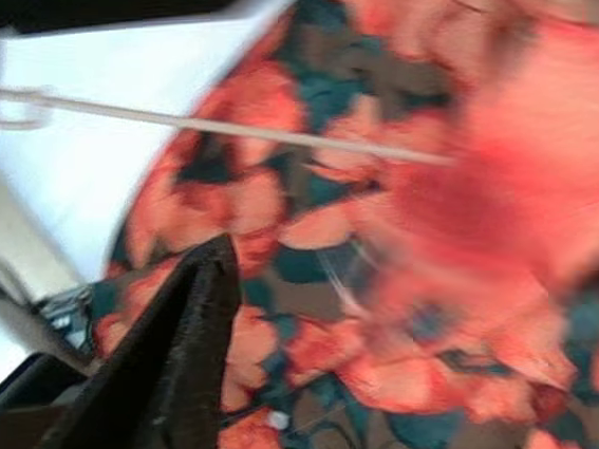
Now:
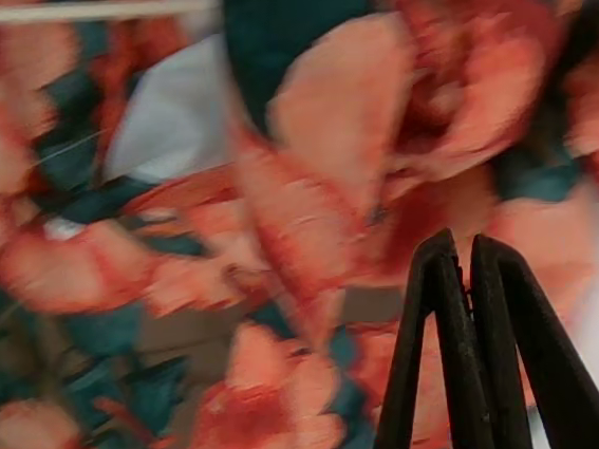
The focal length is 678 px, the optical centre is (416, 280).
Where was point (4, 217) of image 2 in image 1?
[364, 334]
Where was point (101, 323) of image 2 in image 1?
[425, 423]
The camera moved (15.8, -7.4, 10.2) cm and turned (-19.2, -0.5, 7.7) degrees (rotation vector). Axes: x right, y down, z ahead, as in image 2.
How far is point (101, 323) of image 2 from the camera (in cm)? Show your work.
Same point in image 1: (425, 423)
Lens distortion: small
With the camera's turn undone = (425, 423) rotated by (19.2, 0.5, -7.7) degrees = (434, 191)
Disparity in x = 434 - 101 = 333 px
Pixels from centre = 434 - 416 = 18 px
Depth = (focal length · move right - pixels from centre · move ahead) / disparity = (678 · 15.8 - 18 · 10.2) / 333 = (10712.4 - 183.6) / 333 = 10528.8 / 333 = 31.6 cm
